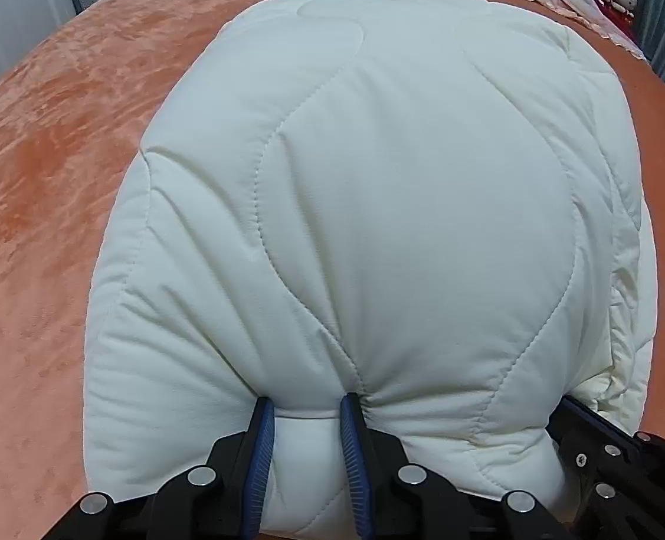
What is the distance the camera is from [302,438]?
3.80 inches

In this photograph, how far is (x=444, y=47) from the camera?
9.4 cm

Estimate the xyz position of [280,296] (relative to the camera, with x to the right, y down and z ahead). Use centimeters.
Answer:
(-1.3, 0.6, 8.8)

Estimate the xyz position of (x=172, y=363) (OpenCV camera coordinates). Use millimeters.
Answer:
(-42, 24, 87)

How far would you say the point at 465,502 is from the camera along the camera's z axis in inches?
2.31

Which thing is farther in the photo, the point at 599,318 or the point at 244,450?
the point at 599,318

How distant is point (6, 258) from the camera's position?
0.571 ft

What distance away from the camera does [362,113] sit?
89 millimetres

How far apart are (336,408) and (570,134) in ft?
0.370

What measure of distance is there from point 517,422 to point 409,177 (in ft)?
0.259

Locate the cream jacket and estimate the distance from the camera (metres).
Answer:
(366, 214), 0.086 metres

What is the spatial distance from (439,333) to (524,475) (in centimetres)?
6.3

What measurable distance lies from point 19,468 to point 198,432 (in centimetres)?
13.4

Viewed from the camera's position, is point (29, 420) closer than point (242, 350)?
No

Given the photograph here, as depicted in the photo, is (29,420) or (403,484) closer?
(403,484)

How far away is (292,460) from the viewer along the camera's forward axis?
9.5 centimetres

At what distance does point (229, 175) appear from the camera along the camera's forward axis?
0.292 ft

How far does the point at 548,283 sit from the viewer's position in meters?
0.087
